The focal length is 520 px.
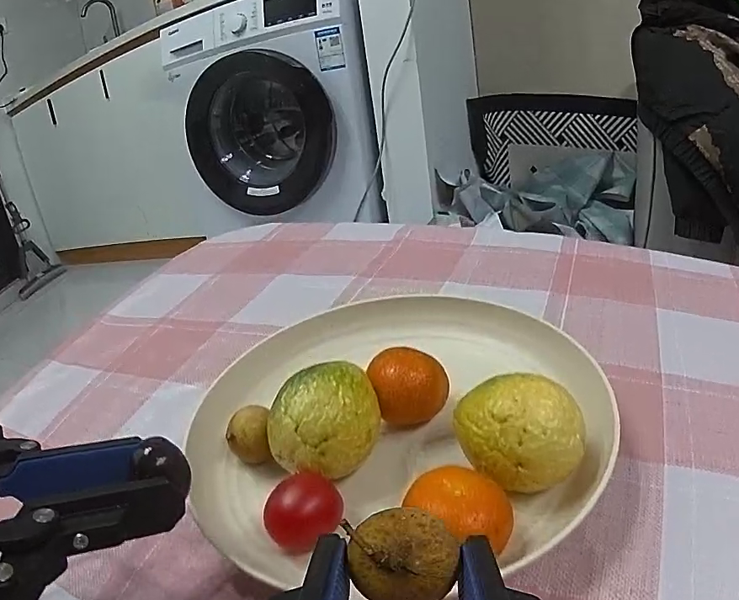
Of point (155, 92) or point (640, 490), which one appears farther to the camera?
point (155, 92)

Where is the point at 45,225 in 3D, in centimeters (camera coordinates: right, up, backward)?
(-154.2, 44.9, -212.6)

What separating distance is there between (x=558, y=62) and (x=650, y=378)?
1.501 metres

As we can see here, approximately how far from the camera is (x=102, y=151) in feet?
5.658

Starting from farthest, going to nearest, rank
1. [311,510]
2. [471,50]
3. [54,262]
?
1. [54,262]
2. [471,50]
3. [311,510]

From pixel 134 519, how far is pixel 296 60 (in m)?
1.247

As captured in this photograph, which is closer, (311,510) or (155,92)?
(311,510)

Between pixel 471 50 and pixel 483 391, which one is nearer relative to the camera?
pixel 483 391

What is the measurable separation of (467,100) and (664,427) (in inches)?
57.45

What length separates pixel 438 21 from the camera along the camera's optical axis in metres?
1.220

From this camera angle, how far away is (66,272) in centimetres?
215.5

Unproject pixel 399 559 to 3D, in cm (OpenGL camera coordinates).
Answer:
(0.6, -5.4, -9.8)

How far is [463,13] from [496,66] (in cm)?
21.6

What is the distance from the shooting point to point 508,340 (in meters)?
0.272

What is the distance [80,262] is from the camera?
214.1 centimetres

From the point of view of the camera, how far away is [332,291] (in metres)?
0.389

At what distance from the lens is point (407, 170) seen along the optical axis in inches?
50.07

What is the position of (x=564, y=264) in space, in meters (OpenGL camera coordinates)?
(0.147, 0.032, -0.378)

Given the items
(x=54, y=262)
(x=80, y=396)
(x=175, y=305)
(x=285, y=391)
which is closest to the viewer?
(x=285, y=391)

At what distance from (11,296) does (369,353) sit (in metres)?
2.391

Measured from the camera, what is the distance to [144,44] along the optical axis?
4.648 ft

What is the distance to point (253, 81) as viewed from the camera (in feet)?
4.411

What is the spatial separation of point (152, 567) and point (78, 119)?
2.011 metres
